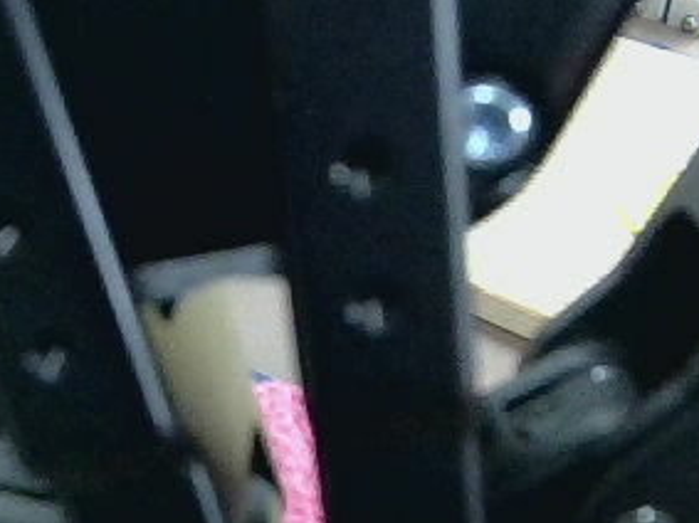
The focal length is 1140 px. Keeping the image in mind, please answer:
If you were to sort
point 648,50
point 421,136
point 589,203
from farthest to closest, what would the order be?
point 648,50 > point 589,203 > point 421,136

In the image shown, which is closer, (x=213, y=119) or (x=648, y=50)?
(x=213, y=119)

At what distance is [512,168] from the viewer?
0.08 meters

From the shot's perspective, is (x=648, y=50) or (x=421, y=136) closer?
(x=421, y=136)

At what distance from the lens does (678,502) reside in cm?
9.4

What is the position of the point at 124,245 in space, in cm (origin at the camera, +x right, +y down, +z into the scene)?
(-1.7, -0.1, 8.6)

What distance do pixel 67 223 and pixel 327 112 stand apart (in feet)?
0.07

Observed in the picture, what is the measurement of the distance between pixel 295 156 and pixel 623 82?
575mm

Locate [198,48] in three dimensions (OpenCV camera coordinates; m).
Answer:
(-0.011, -0.015, 0.079)

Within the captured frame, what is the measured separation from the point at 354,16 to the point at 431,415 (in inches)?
1.21

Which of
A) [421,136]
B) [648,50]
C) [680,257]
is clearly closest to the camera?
[421,136]

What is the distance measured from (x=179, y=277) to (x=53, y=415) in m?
0.01

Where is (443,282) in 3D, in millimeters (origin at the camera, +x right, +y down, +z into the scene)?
(7, 2, 82)

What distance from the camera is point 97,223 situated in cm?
8.1

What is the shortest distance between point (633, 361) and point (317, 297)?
3.5 cm

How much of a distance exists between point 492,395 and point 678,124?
51.3 cm

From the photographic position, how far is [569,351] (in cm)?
11.1

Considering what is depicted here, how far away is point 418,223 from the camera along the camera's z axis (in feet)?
0.26

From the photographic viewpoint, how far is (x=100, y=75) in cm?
8.0

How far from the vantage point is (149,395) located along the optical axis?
0.286ft

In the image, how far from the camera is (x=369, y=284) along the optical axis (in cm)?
8.2

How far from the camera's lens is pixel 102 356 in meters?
0.09

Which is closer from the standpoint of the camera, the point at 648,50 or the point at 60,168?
the point at 60,168
